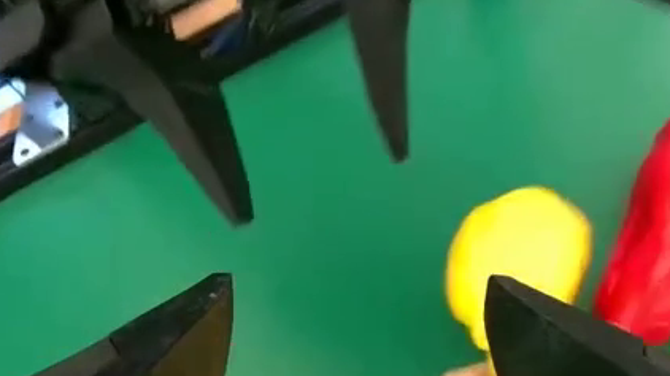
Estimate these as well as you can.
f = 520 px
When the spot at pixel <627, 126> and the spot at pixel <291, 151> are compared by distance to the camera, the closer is the spot at pixel <627, 126>.
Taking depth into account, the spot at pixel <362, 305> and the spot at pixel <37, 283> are twenty-two centimetres apart.
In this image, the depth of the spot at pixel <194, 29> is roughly nineteen centimetres.
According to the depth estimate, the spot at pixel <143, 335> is seven centimetres from the camera.
